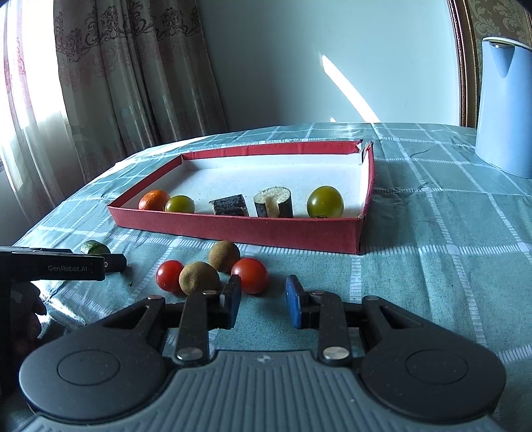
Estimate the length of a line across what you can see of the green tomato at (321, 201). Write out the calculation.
True size ≈ 3.3 cm
Endpoints: (307, 201), (343, 201)
Size in pixels = 343 - 307 = 36 px
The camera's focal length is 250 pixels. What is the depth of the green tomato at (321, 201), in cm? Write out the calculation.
Distance = focal length · true size / size in pixels = 250 · 3.3 / 36 = 22.9 cm
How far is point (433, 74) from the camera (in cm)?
67.1
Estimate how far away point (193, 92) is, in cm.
114.9
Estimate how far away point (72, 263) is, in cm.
16.0
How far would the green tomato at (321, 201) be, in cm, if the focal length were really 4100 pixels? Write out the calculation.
Distance = focal length · true size / size in pixels = 4100 · 3.3 / 36 = 375.8 cm
